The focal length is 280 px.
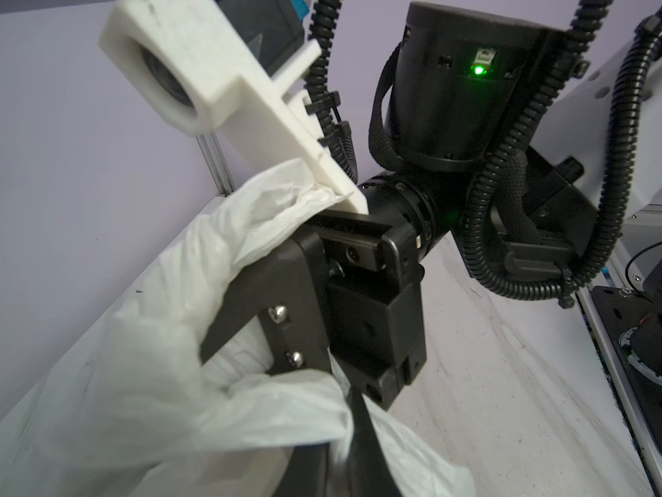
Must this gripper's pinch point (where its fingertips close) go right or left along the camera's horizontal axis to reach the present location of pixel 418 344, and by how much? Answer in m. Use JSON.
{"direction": "right", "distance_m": 0.031}

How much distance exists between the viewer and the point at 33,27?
1.196 ft

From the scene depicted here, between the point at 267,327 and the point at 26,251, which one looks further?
the point at 26,251

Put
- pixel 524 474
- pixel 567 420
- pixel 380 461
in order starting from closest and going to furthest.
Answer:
pixel 380 461 < pixel 524 474 < pixel 567 420

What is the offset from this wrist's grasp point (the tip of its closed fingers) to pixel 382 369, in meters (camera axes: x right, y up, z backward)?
(0.017, 0.008, -0.008)

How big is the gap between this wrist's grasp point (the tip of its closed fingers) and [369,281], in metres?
0.041

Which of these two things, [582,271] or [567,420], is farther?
[567,420]

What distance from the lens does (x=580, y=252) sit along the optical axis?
13.6cm

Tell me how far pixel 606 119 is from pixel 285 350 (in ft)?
0.552

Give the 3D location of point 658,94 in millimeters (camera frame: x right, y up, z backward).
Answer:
(137, 60, -111)

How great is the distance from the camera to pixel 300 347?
0.106m

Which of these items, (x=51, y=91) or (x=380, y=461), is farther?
(x=51, y=91)

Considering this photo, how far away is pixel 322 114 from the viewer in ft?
0.384

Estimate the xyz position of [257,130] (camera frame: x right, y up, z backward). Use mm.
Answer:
(-25, 37, -94)

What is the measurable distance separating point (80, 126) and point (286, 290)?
20.51 inches

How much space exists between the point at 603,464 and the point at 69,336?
2.272 feet

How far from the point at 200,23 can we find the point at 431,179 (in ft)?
0.368

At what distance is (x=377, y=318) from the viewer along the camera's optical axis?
0.313 feet

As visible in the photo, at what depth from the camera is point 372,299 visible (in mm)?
94

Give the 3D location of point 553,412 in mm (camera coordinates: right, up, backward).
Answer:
(243, -166, -296)

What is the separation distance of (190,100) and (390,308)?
0.085 m

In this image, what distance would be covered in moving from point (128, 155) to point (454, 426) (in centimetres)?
62.5

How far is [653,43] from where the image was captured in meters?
0.102

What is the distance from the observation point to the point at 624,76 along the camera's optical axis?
0.109 meters

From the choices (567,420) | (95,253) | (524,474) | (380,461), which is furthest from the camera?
(95,253)

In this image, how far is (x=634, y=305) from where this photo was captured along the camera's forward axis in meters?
0.360

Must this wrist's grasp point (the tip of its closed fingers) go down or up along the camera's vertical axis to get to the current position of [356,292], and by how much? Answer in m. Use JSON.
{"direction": "up", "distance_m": 0.035}
